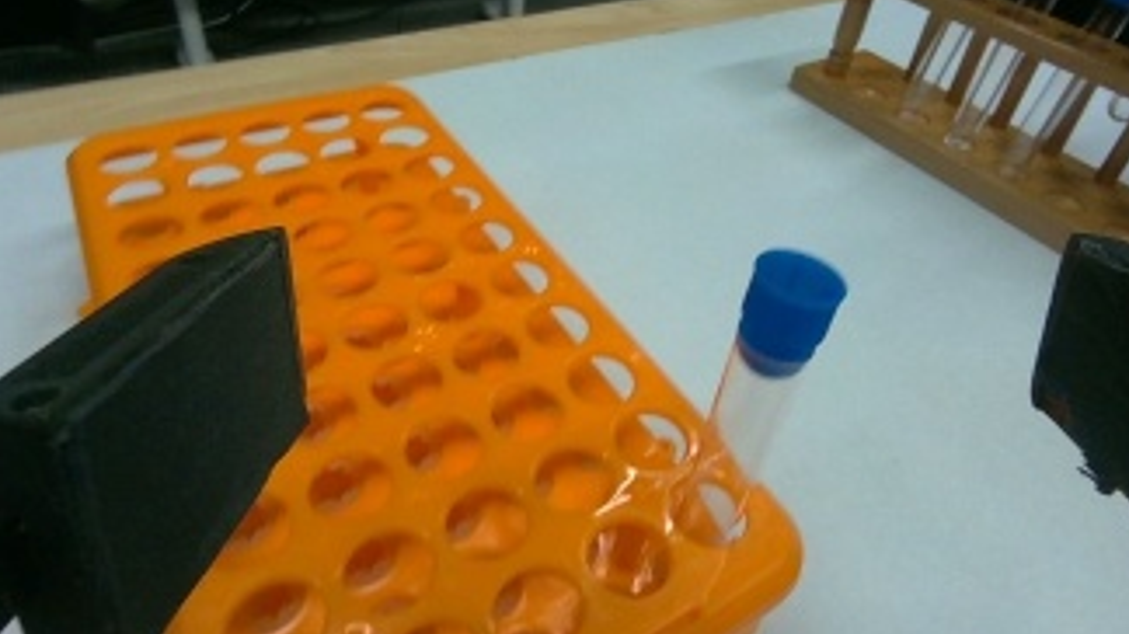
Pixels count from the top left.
[request] will need to grip the bright blue cap at (799, 290), how wide is it
In inches, please. Just the number.
[reply] 0.6
[request] ok so the bright blue cap at (799, 290) and the wooden rack at (1071, 196), which one is further away from the camera in this shot
[reply] wooden rack
[request] How long is the bright blue cap at (799, 290) in actual size in inches? Just the number.
[reply] 0.9
[request] Now find how far the wooden rack at (1071, 196) is from the orange rack at (465, 520). In inches, please. Just the number.
[reply] 13.4
